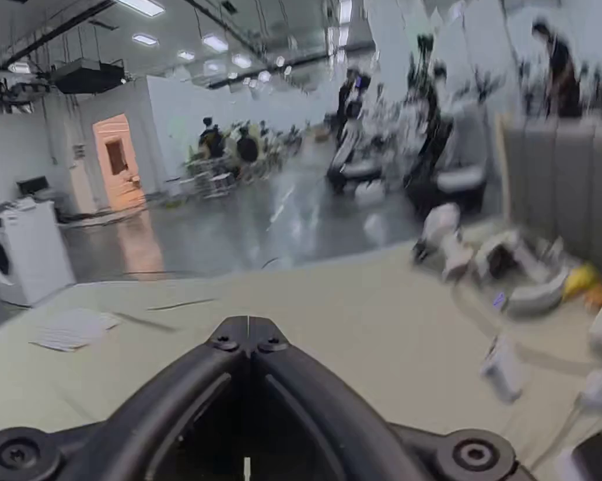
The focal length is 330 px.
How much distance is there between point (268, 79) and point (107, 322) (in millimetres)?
7294

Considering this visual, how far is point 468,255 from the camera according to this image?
0.90 metres

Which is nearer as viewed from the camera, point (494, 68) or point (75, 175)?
point (494, 68)

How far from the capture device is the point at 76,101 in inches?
246.38

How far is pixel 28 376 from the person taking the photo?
0.68 meters

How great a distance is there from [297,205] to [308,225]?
1.03 m

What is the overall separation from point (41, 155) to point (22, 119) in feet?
3.55

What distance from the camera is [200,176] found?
653.7 centimetres

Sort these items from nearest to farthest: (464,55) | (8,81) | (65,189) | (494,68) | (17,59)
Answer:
(494,68)
(464,55)
(17,59)
(8,81)
(65,189)

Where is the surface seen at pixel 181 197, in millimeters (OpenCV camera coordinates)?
(-2528, -865, 6679)

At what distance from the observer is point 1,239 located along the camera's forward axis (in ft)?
6.59

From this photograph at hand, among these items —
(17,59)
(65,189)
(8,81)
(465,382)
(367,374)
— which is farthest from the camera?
(65,189)

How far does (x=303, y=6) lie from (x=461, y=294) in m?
8.20

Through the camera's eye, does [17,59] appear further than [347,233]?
Yes

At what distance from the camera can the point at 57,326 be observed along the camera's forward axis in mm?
903

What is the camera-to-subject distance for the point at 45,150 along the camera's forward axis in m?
6.30

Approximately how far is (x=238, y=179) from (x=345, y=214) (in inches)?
150.11

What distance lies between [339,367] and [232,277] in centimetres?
67.8

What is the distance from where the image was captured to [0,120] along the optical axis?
512.4 cm

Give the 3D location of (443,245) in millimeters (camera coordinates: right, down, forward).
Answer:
(430, 27, 959)

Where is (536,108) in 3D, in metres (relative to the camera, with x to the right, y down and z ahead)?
(2.652, -1.264, 2.886)

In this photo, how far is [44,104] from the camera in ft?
19.92

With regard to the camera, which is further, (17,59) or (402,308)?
(17,59)
